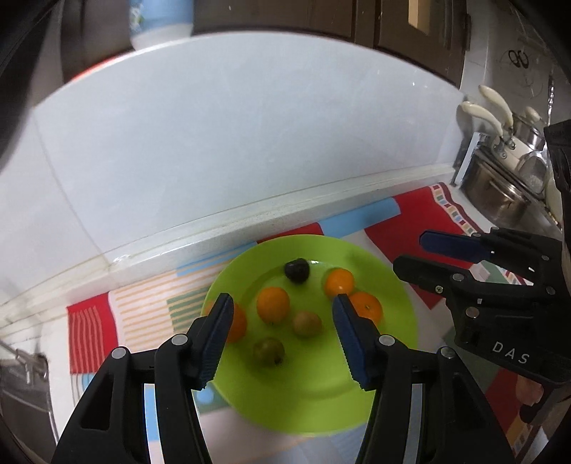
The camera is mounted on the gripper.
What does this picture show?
A black robot gripper reaches over a round green plate holding several small orange, brown and dark round items on a striped, multicoloured cloth, with kitchen items around it.

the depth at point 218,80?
138 mm.

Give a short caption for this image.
Gripper above a green plate

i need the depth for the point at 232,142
187 mm.

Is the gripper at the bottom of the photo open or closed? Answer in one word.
Open

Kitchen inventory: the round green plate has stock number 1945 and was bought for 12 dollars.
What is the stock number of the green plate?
1945

